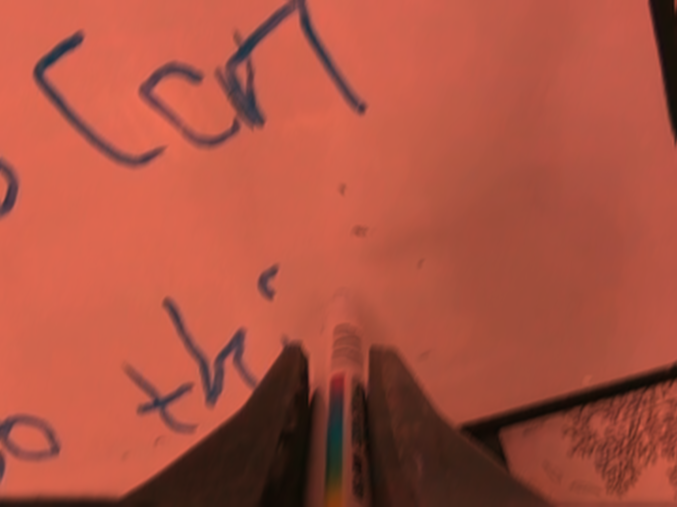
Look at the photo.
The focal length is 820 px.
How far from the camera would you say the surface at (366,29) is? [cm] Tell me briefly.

Maybe 20.6 centimeters.

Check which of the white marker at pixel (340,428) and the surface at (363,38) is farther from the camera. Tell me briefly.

I'd go with the surface at (363,38).

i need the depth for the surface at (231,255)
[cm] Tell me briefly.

Maybe 23.9 centimeters.

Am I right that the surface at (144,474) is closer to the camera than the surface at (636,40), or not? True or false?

false

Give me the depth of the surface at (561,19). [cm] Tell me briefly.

That's 20.5 centimeters.

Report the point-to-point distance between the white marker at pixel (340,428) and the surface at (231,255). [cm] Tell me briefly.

About 12.5 centimeters apart.

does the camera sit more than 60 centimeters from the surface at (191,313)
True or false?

false

